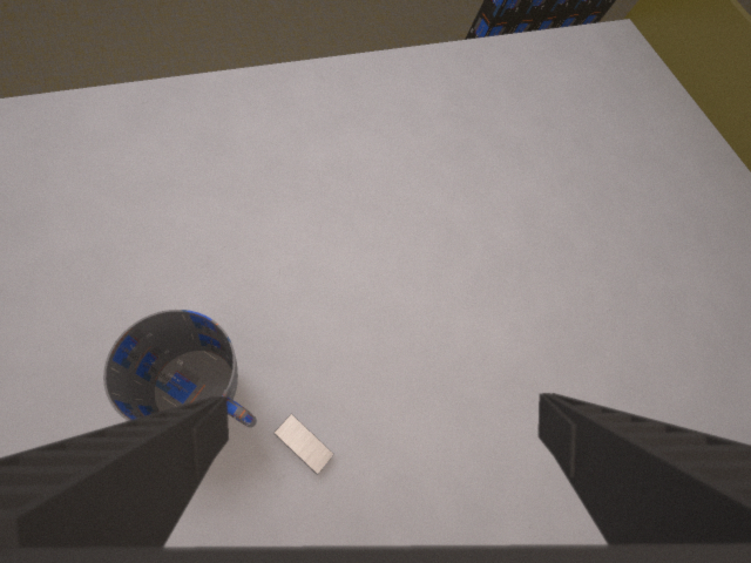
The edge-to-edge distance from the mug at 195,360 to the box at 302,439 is 3.2 cm.
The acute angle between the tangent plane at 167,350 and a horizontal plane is 85°.
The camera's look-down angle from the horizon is 64°.
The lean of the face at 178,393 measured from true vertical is 90°.
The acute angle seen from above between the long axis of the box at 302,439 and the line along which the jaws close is 40°.
